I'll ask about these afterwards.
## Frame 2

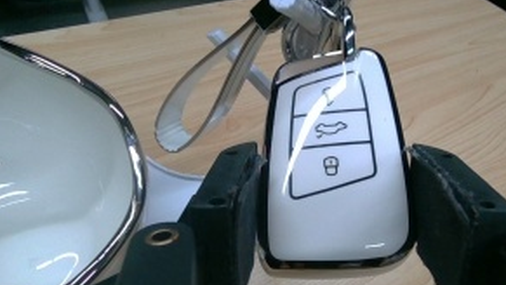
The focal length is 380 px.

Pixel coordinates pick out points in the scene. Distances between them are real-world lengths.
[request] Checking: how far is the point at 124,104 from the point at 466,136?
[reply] 280 mm
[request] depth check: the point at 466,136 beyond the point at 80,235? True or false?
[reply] true
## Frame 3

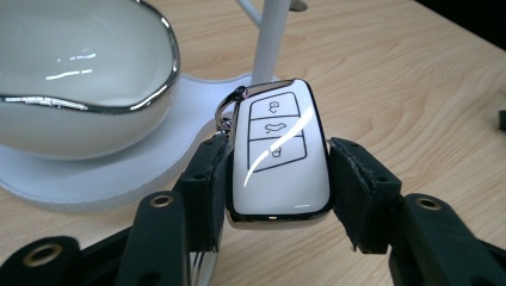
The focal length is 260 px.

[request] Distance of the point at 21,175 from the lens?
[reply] 182 mm
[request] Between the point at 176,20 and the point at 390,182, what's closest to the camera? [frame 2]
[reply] the point at 390,182
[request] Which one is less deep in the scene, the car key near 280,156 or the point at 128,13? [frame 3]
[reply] the car key near 280,156
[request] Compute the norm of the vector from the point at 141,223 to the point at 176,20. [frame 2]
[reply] 278 mm
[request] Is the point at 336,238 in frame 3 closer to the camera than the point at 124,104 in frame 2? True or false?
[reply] true
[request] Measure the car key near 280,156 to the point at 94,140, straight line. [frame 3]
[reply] 121 mm
